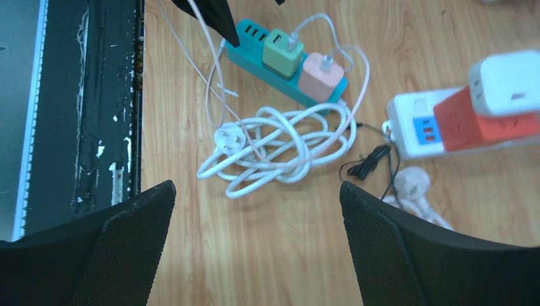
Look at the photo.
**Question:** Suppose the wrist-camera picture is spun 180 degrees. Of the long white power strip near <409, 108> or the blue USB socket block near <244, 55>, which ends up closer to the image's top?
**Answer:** the long white power strip

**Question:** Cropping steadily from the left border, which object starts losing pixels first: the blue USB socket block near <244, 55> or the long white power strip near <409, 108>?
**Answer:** the blue USB socket block

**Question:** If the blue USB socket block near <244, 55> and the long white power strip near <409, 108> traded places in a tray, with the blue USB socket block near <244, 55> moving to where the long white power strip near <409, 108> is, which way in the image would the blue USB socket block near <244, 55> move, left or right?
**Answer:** right

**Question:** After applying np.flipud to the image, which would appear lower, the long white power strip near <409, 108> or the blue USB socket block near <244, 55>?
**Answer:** the blue USB socket block

